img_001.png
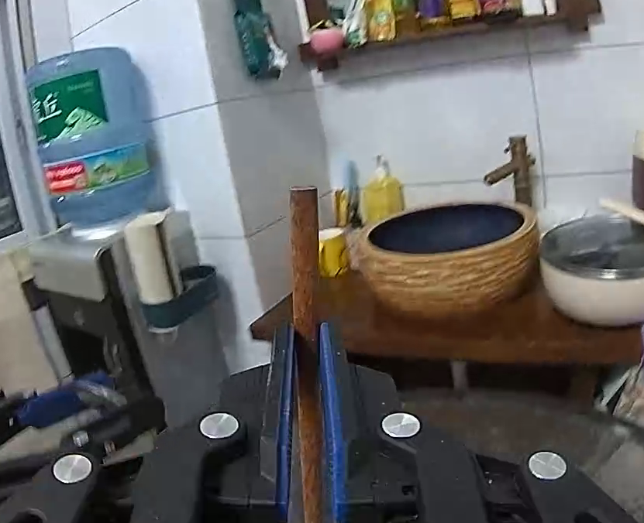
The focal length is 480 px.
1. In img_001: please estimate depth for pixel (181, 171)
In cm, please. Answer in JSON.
{"estimate_cm": 105.9}
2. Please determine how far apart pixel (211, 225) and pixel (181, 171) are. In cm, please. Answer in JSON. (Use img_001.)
{"estimate_cm": 14.6}
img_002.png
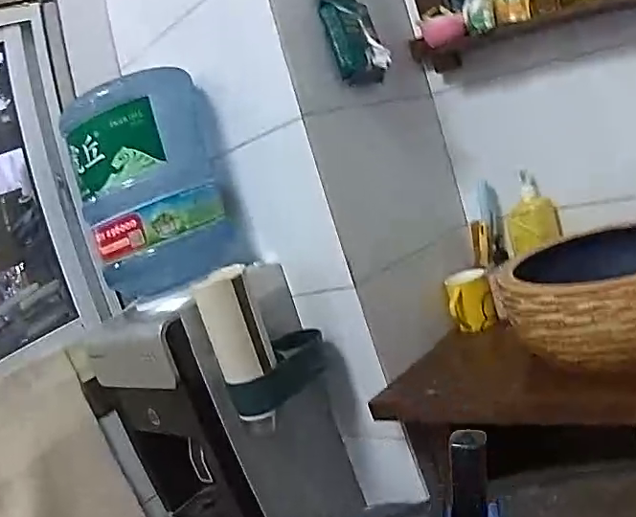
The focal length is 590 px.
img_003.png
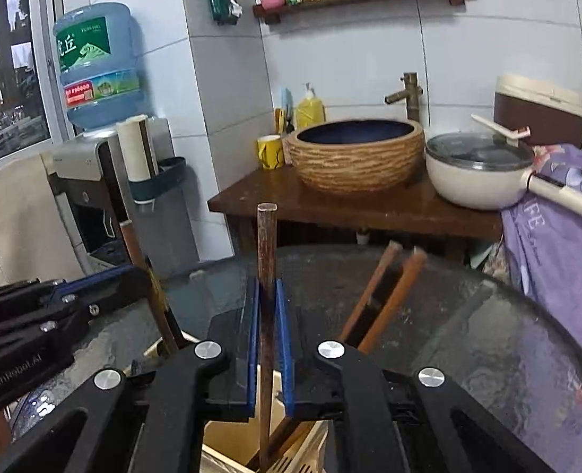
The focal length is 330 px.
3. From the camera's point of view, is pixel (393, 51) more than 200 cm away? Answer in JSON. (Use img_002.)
{"estimate": false}
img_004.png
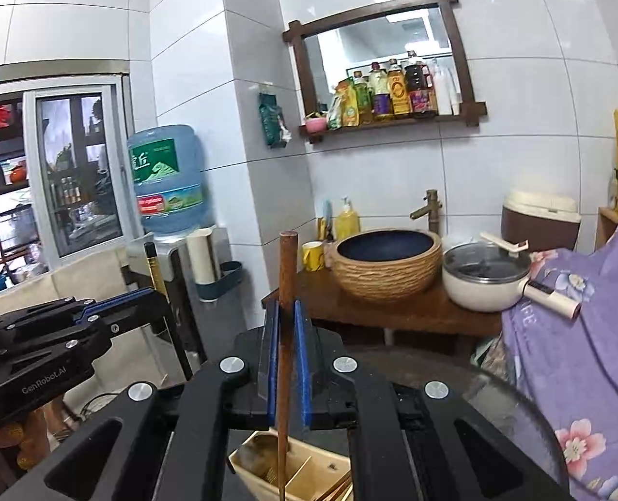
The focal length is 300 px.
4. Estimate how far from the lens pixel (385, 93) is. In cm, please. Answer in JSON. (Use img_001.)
{"estimate_cm": 117.7}
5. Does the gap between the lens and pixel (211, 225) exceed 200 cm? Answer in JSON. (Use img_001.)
{"estimate": false}
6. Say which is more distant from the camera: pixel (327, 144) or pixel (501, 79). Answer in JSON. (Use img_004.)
{"estimate": "pixel (327, 144)"}
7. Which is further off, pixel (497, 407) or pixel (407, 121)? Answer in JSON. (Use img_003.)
{"estimate": "pixel (407, 121)"}
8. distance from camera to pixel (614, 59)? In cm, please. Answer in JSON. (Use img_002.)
{"estimate_cm": 96.0}
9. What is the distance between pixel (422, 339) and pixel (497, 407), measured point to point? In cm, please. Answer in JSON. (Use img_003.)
{"estimate_cm": 14.7}
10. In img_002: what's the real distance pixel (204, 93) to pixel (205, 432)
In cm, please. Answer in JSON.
{"estimate_cm": 61.9}
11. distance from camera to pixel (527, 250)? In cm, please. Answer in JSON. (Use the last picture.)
{"estimate_cm": 73.2}
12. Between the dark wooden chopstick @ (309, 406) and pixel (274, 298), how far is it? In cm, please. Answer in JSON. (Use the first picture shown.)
{"estimate_cm": 101.2}
